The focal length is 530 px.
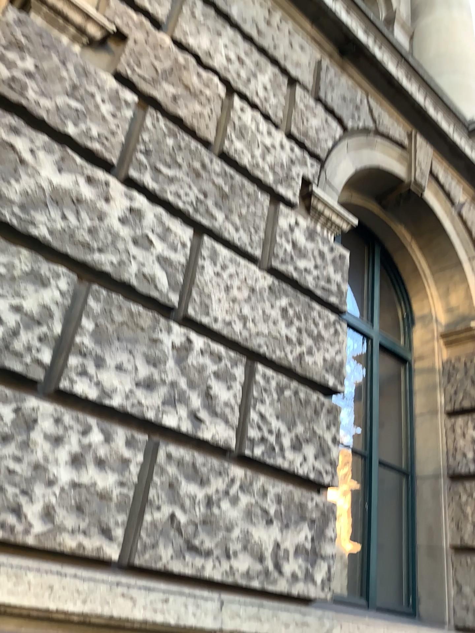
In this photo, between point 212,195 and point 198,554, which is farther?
point 212,195

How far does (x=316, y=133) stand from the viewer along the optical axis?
3580 mm

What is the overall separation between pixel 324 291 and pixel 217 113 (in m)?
1.17

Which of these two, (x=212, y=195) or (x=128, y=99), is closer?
(x=128, y=99)

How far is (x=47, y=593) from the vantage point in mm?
1609

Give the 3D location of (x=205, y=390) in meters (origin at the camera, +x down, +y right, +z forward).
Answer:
(0.35, -0.14, 2.31)

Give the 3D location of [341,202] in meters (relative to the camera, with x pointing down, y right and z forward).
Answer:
(-0.86, 0.84, 4.23)

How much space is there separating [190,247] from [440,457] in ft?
9.16

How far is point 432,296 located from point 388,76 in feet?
6.29

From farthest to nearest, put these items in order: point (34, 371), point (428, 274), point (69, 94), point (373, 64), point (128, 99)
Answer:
point (428, 274)
point (373, 64)
point (128, 99)
point (69, 94)
point (34, 371)

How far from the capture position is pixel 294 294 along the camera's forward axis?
2877 millimetres

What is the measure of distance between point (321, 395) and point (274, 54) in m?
2.27

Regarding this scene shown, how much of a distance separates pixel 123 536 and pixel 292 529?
2.80 feet

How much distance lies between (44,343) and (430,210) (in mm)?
3770

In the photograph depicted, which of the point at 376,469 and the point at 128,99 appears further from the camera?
the point at 376,469

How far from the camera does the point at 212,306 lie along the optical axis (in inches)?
97.3

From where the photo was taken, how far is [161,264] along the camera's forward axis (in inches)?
91.4

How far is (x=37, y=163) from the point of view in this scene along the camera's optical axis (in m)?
2.06

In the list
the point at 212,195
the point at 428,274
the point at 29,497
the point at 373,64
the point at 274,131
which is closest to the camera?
the point at 29,497

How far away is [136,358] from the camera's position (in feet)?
6.97

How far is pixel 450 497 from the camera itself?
3.88 meters

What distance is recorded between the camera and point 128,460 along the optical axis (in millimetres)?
1964

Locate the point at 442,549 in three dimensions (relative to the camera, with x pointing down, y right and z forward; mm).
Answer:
(1718, 1482, 3779)
